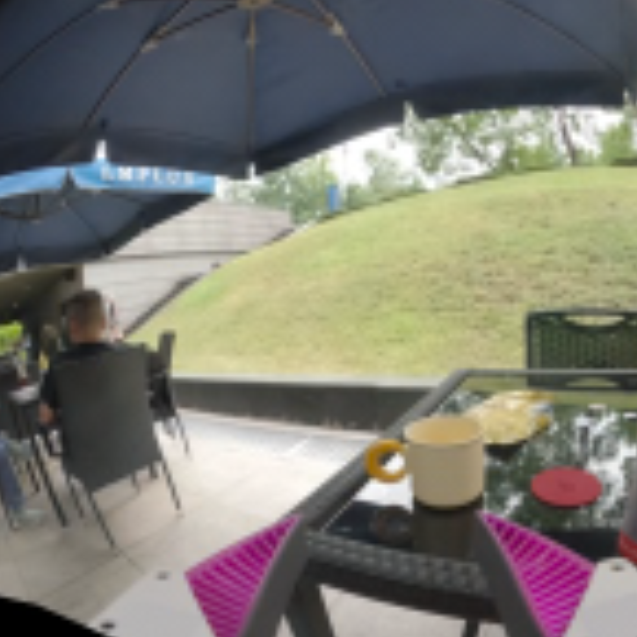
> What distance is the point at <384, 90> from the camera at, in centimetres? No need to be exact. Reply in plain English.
The distance between the lens and the point at <384, 90> is 192 centimetres.
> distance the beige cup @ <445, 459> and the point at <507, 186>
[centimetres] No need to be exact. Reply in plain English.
A straight line from the beige cup @ <445, 459> to the point at <507, 186> would be 484 centimetres long.
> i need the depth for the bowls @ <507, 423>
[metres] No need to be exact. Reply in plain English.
Relative to the camera, the bowls @ <507, 423> sits at a depth of 0.54 metres.
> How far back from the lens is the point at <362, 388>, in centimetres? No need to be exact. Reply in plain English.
In this image, the depth of the point at <362, 388> is roughly 259 centimetres.
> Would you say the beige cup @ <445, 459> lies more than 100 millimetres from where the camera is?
Yes.
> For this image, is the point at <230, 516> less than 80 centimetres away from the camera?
No.
